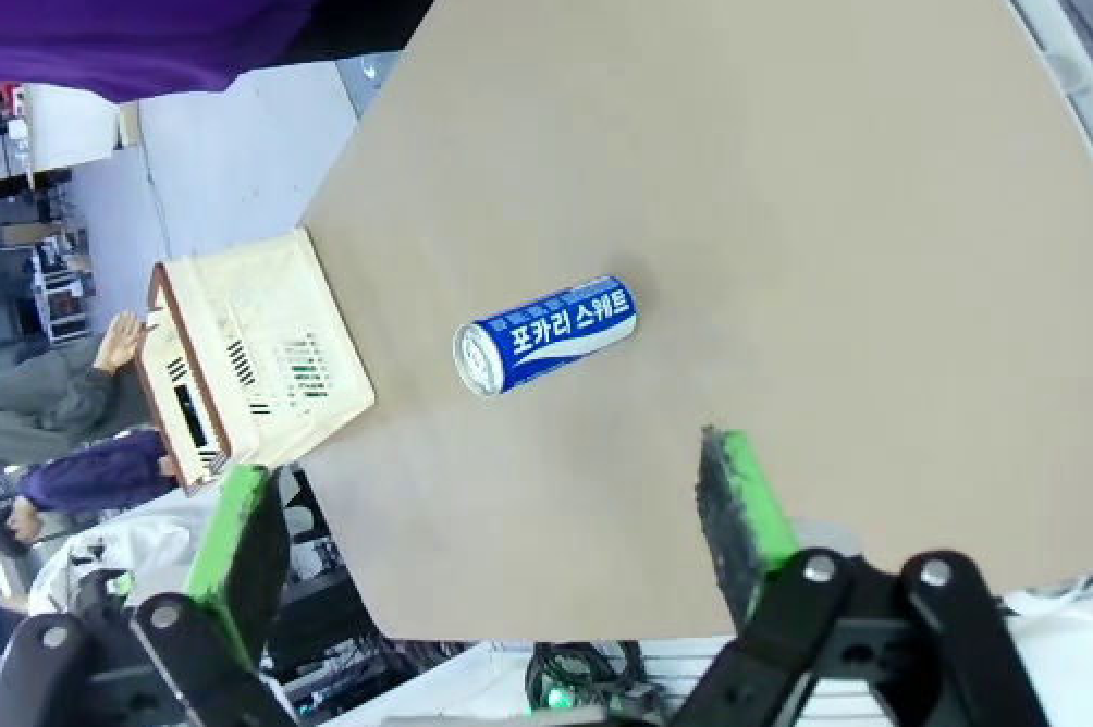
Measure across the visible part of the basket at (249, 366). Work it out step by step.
Actual span ≈ 27.5 cm
Endpoints: (206, 255), (286, 462)
Span in pixels = √((286 − 206)² + (462 − 255)²) = 222 px
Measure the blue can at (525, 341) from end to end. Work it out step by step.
Actual span ≈ 13.8 cm
Endpoints: (458, 369), (632, 299)
Span in pixels = √((632 − 458)² + (369 − 299)²) = 188 px
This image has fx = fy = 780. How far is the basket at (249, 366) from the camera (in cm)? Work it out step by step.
Distance = focal length × actual span ÷ span in pixels = 780 × 27.5 ÷ 222 = 96.6 cm
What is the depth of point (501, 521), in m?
0.799
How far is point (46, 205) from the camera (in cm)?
610.1
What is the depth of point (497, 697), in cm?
101.6
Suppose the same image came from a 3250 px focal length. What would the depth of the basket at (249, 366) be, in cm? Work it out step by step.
Distance = focal length × actual span ÷ span in pixels = 3250 × 27.5 ÷ 222 = 402.6 cm
